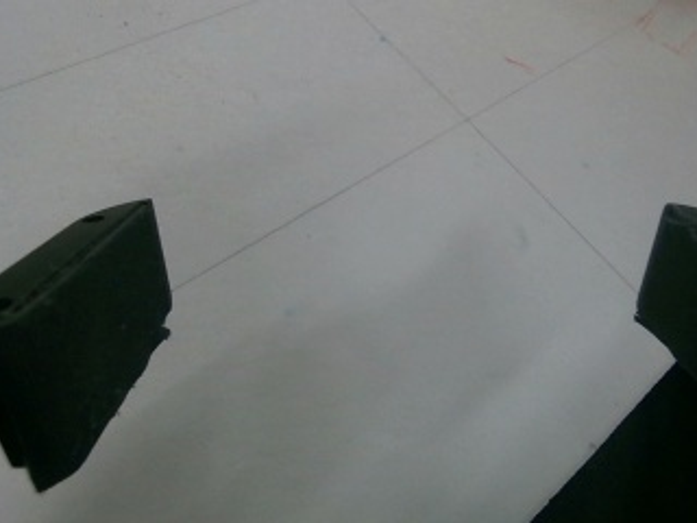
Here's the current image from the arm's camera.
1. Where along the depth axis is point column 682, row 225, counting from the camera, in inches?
2.9 inches.
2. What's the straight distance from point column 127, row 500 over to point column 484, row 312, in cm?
10.6 centimeters.
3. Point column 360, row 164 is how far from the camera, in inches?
6.4 inches.
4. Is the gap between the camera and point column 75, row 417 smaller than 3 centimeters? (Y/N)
N.
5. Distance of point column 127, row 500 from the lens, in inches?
4.4 inches.
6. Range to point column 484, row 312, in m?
0.143 meters.
